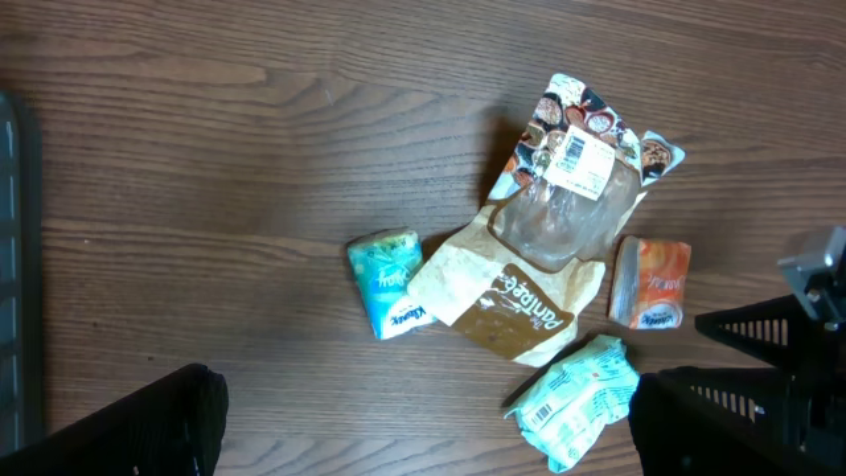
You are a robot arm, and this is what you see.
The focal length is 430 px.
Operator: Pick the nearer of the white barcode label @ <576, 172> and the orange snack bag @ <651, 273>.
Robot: The white barcode label sits closer.
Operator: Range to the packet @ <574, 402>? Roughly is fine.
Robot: Around 36 cm.
